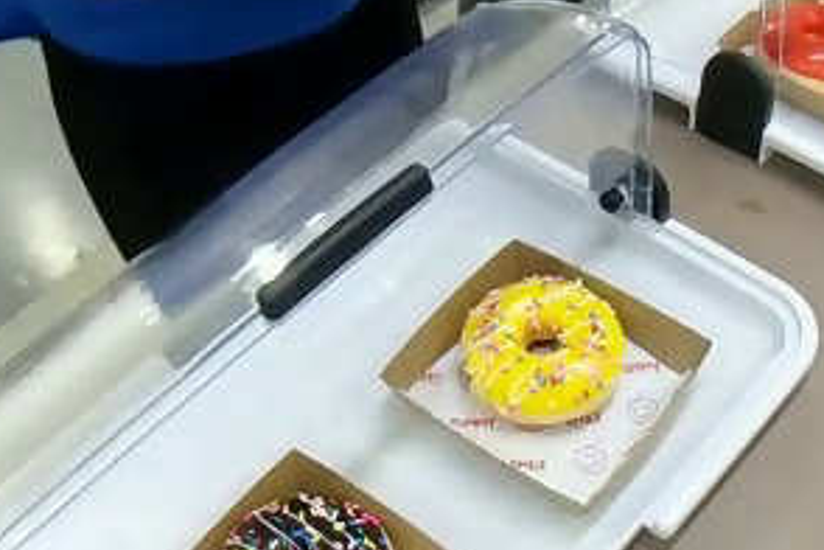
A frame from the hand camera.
which way must the yellow donut travel sideways to end up centred in the photo? Format: JSON
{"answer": "left"}
Is the yellow donut thinner than 20 cm in width? Format: JSON
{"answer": true}
